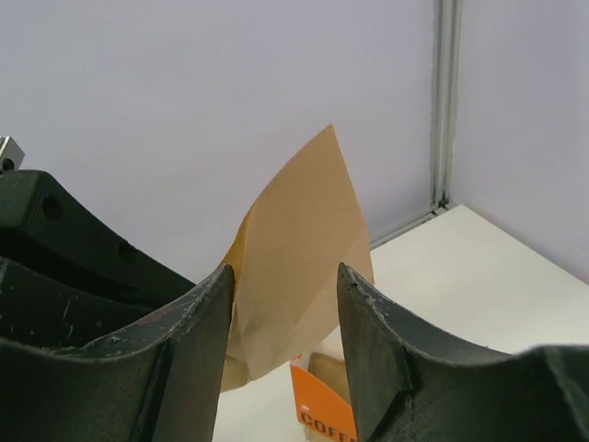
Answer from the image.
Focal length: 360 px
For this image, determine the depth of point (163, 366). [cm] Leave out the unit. 6.4
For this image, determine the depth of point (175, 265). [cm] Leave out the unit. 63.6
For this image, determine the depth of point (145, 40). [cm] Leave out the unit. 44.4
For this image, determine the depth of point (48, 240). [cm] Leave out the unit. 10.2
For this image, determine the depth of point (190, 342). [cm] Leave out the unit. 8.2
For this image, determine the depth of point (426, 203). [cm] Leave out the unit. 82.0
